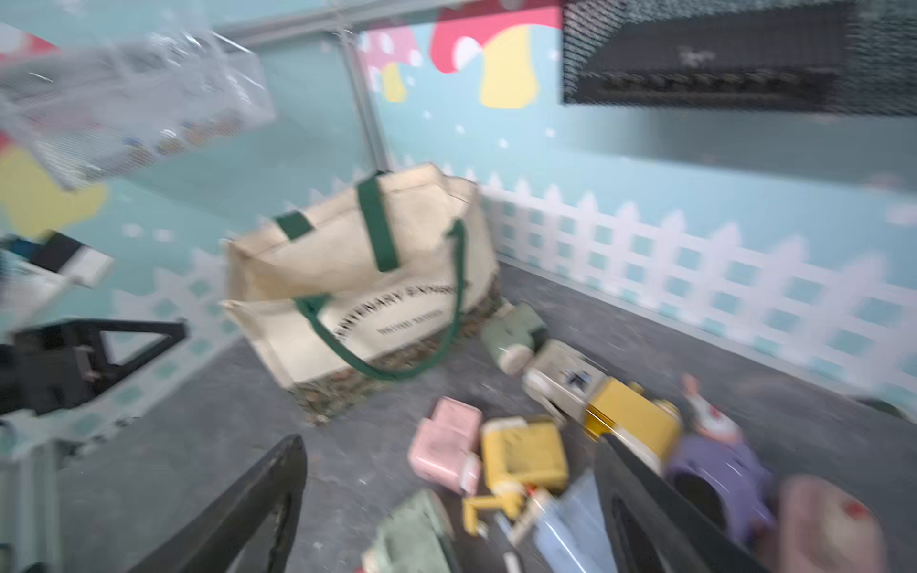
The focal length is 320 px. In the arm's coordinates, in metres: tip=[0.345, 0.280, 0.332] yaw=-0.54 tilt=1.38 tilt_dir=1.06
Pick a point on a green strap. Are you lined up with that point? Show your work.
Green strap: at (310, 303)
Spot straight below the gripper: below the image
Offset right in the image: about -0.164 m
Offset up in the image: about 0.206 m
Image right, in the arm's axes = (cos(yaw), sin(yaw)) = (cos(-0.54), sin(-0.54)) = (0.858, -0.514)
Image up, in the arm's axes = (-sin(yaw), cos(yaw)) = (0.514, 0.858)
Move = offset right * image right + offset up * image up = -0.164 * (0.858, -0.514) + 0.206 * (0.514, 0.858) = (-0.035, 0.261) m
Target = tip + move = (0.345, 0.280) + (-0.035, 0.261) = (0.310, 0.541) m
Distance to move = sqrt((-0.035)^2 + 0.261^2) = 0.263 m
Lined up (within 0.02 m)? 0.263 >= 0.02, so no
